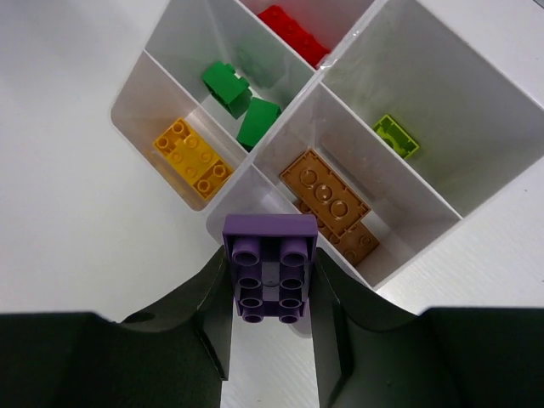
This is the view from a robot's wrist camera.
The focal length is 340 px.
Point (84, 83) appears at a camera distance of 11.5 inches.
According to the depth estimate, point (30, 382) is 1.2 inches from the camera.
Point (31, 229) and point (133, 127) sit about 5.4 inches from each other.
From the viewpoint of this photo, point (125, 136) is 8.5 inches away.
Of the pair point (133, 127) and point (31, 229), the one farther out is point (31, 229).
